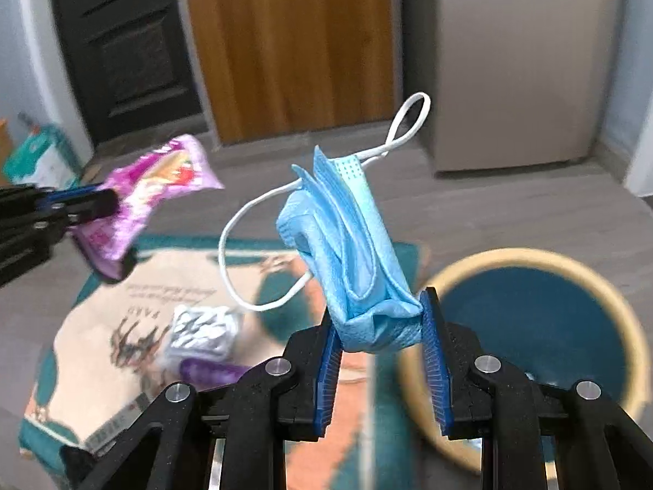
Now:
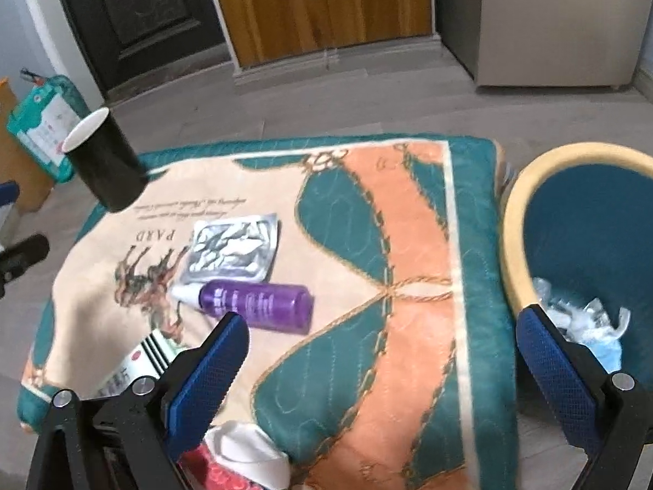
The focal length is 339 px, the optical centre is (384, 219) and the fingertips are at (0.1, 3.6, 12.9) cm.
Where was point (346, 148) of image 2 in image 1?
[295, 254]
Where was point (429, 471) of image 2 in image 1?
out of view
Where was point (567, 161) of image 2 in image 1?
[482, 266]
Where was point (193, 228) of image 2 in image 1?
[174, 311]
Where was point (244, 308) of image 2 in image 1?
[212, 380]
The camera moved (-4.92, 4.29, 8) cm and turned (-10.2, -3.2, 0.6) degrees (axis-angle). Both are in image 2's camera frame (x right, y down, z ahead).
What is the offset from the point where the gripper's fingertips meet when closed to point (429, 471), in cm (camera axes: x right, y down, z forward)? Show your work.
Same point in image 1: out of view, so can't triangulate
Depth ≈ 15.9 cm
Right of the camera ≈ 2.7 cm
Down from the camera ≈ 15.0 cm
From the fingertips = (right, down, depth) - fingertips = (2.7, 15.0, 15.9) - (0.1, 3.6, 12.9) = (2.6, 11.4, 3.0) cm
Between the fingers? no
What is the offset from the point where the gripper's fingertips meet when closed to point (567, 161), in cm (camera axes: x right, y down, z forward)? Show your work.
Same point in image 1: (482, 266)
Lens distortion: too large to triangulate
Depth ≈ 27.9 cm
Right of the camera ≈ 17.1 cm
Down from the camera ≈ -5.4 cm
From the fingertips = (right, down, depth) - fingertips = (17.1, -5.4, 27.9) - (0.1, 3.6, 12.9) = (17.0, -9.0, 15.0) cm
Between the fingers? no
